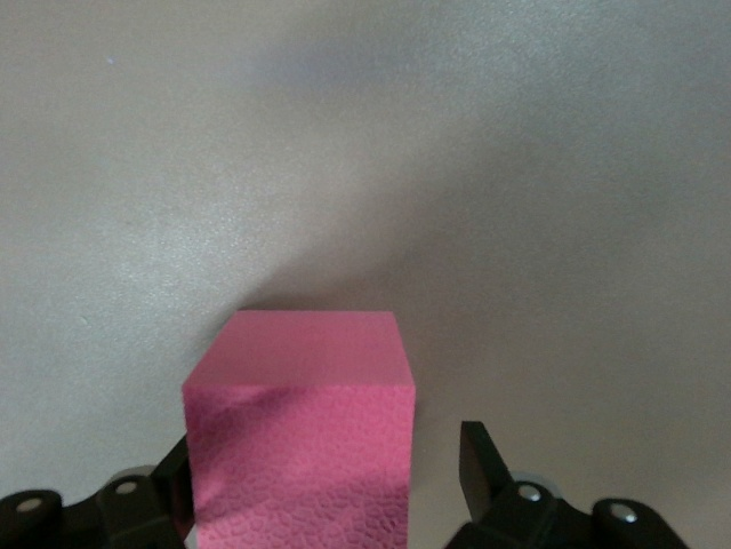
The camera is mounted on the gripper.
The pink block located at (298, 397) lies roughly 0.061 meters from the fingertips.
